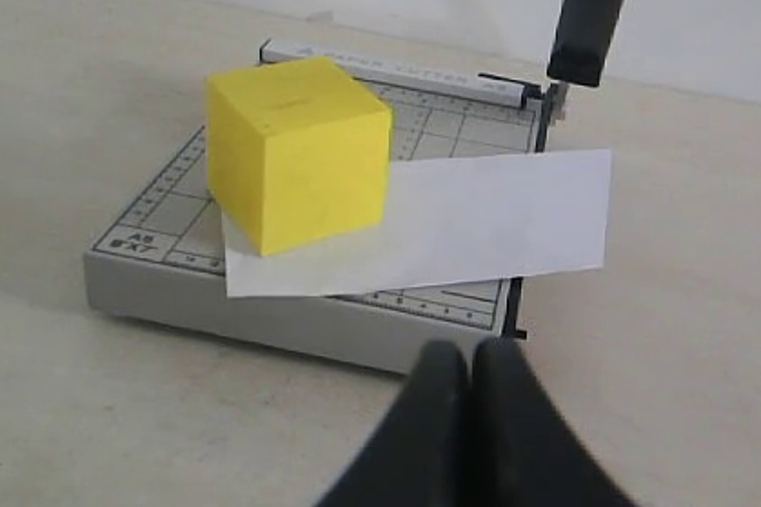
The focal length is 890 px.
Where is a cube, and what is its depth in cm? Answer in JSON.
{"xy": [298, 133], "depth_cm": 36.2}
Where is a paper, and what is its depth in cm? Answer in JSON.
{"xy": [516, 215], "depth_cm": 43.1}
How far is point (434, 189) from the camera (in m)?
0.446
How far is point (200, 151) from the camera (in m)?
0.452
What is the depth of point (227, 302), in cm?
37.4
